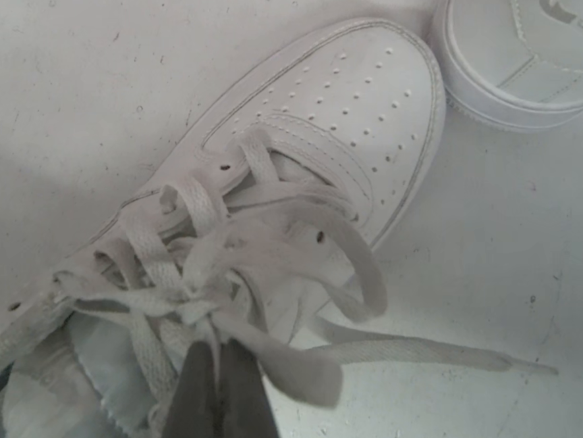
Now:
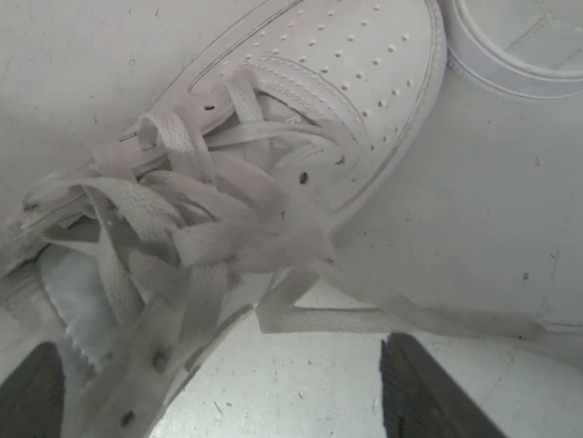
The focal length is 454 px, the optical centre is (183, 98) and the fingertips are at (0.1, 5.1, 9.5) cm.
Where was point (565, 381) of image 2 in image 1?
[579, 401]
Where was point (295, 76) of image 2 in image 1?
[306, 135]
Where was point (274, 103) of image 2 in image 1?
[288, 162]
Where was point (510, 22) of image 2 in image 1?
[501, 62]
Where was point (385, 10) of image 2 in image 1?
[387, 67]
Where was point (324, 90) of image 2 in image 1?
[334, 148]
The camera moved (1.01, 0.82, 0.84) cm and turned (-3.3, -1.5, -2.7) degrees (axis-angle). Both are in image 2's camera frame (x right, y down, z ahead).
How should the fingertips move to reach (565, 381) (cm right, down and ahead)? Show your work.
Match in image 1: (579, 401)
Lens distortion: small
Corrected for the turn = (579, 401) rotated by (3.3, 1.5, 2.7) degrees = (571, 389)
Shift in y = 389 - 381 = 8 px, too small to triangulate
Depth ≈ 17.5 cm
Right of the camera ≈ 14.7 cm
Down from the camera ≈ 10.2 cm
Offset = (right, down, depth) - fingertips = (14.7, 10.2, 17.5) - (0.1, 5.1, 9.5) = (14.6, 5.1, 8.0) cm
Between the fingers? no
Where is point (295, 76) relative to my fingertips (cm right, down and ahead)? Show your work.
Match in image 1: (306, 135)
Lens distortion: small, but non-square pixels can throw off triangulation
Depth ≈ 17.1 cm
Right of the camera = (x - centre x) * depth / focal length = (295 - 183) * 17.1 / 454 = 4.2 cm
Down from the camera = (y - centre y) * depth / focal length = (76 - 98) * 17.1 / 454 = -0.8 cm
Offset = (right, down, depth) - fingertips = (4.2, -0.8, 17.1) - (0.1, 5.1, 9.5) = (4.1, -5.9, 7.6) cm
Between the fingers? no
